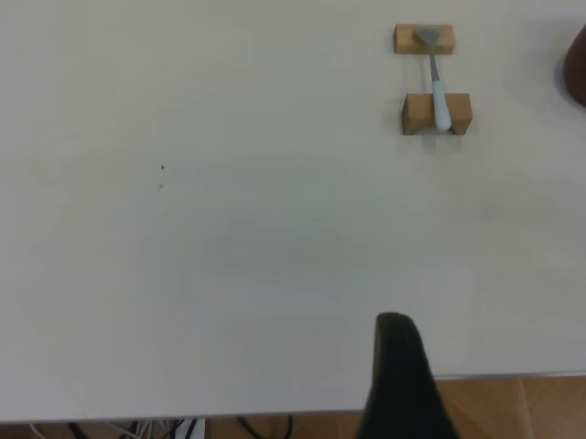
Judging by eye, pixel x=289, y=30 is 61.0 centimeters from the camera.
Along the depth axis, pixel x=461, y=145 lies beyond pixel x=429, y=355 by 8.4 centimeters.
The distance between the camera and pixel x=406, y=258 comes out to 50.2 centimeters.
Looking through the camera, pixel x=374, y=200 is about 52.6 centimeters away.
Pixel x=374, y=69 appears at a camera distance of 58.9 centimeters.
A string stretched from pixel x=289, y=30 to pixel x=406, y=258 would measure 28.5 centimeters.
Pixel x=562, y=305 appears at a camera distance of 48.4 centimeters.
